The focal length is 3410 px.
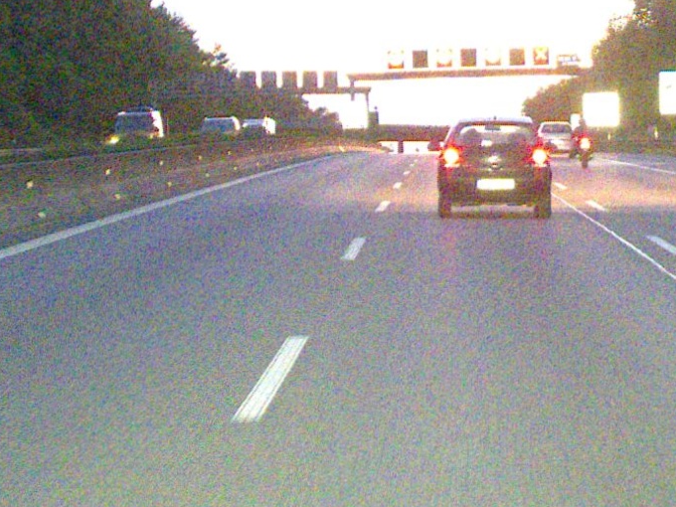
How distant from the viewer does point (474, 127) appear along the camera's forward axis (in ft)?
155

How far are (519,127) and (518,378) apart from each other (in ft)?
89.8

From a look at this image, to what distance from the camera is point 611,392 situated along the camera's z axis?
1836 cm

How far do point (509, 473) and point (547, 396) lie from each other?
365 cm

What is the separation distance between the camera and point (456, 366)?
20088 millimetres

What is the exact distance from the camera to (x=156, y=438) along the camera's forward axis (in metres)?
15.7

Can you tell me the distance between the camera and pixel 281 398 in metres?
17.7

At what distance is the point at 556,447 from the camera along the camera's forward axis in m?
15.2

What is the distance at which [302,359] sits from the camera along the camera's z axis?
2025 cm

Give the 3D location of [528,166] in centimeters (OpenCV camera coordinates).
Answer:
(259, -118, 4631)

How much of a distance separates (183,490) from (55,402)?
4.40 metres

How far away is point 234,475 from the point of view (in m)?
14.1

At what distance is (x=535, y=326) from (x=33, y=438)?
8274mm

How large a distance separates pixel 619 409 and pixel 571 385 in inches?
57.7

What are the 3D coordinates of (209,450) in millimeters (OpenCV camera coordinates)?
(-564, 862, 15100)

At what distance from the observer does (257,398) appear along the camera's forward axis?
17753 millimetres

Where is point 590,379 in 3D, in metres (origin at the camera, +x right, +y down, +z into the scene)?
(1.42, 0.70, 19.13)
